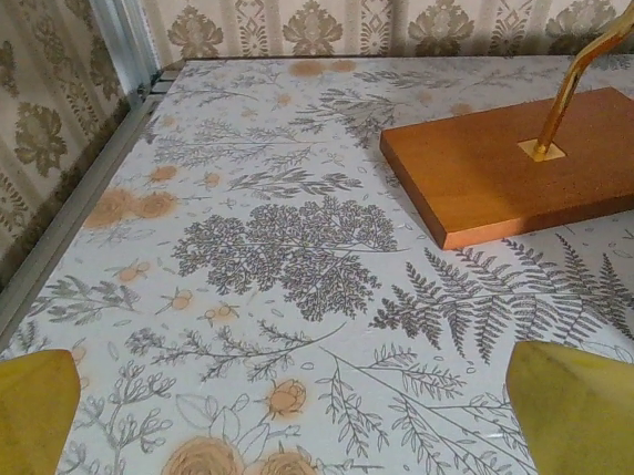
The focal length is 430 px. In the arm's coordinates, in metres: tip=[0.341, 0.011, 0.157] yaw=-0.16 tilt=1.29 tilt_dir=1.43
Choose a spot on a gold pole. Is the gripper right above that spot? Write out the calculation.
Gold pole: pixel (549, 131)
Going straight down, the gripper lands: below the picture
Gap right in the picture: about 0.184 m
Gap up in the picture: about 0.222 m
Picture right, in the arm's axes = (cos(yaw), sin(yaw)) = (cos(-0.16), sin(-0.16)) = (0.987, -0.159)
Picture up, in the arm's axes = (-sin(yaw), cos(yaw)) = (0.159, 0.987)
Move = gap right * picture right + gap up * picture up = 0.184 * (0.987, -0.159) + 0.222 * (0.159, 0.987) = (0.217, 0.190) m
Target = tip + move = (0.341, 0.011) + (0.217, 0.190) = (0.558, 0.201) m
Distance to move = sqrt(0.217^2 + 0.190^2) = 0.288 m
Lined up (within 0.02 m)? 0.288 >= 0.02, so no
